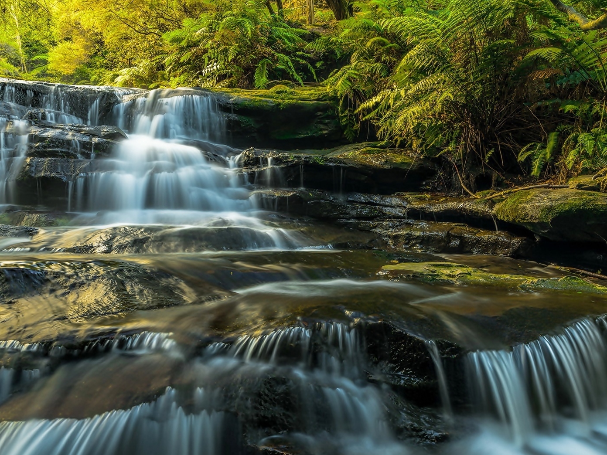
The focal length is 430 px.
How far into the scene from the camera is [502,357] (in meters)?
2.48

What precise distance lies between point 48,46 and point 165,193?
730 inches

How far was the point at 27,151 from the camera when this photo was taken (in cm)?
678

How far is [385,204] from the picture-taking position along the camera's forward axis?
6.62 metres

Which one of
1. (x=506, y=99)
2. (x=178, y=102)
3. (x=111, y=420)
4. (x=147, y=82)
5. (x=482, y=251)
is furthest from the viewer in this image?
(x=147, y=82)

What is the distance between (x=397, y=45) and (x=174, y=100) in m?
4.69

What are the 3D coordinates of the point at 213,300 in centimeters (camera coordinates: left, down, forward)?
(64, 53, 317)

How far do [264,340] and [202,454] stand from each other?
631 mm

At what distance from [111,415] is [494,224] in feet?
16.9

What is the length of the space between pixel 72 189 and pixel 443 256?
5.19 metres

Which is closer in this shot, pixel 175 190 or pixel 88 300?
pixel 88 300

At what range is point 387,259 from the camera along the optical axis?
4795mm

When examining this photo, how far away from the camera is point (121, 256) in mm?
3920

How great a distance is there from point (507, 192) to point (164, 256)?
4531 mm

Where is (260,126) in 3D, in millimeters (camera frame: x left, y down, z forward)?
(872, -2132, 9379)

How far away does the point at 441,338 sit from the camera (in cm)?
249

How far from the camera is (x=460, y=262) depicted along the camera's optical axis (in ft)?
15.8

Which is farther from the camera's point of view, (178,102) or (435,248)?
(178,102)

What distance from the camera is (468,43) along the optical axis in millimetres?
6368

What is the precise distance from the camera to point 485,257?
513 cm

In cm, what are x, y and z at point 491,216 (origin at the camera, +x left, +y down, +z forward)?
(-258, -15, 575)

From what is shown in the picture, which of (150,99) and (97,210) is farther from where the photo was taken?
(150,99)

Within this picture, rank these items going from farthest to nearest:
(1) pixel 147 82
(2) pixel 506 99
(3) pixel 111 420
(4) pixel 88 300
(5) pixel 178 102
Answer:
1. (1) pixel 147 82
2. (5) pixel 178 102
3. (2) pixel 506 99
4. (4) pixel 88 300
5. (3) pixel 111 420
